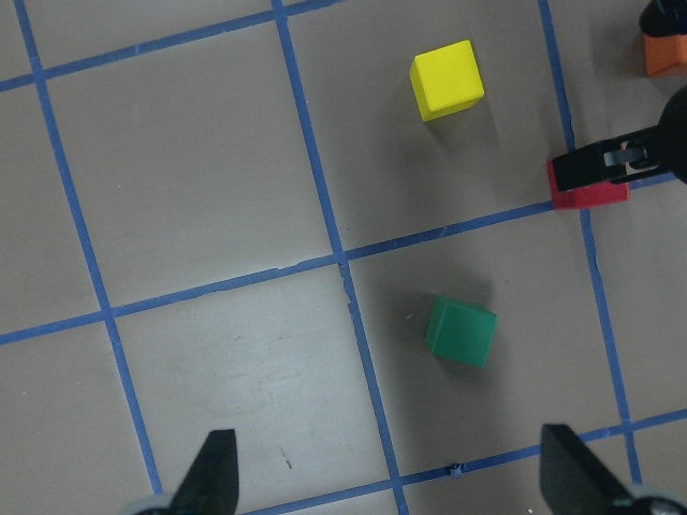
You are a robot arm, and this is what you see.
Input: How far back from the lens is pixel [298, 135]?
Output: I'd say 47.6cm.
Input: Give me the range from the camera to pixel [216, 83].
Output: I'd estimate 46.8cm.
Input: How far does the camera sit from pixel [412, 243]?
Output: That's 49.0cm.
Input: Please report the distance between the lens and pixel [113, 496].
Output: It's roughly 52.6cm from the lens.
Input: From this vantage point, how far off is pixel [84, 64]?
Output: Estimated at 46.6cm.
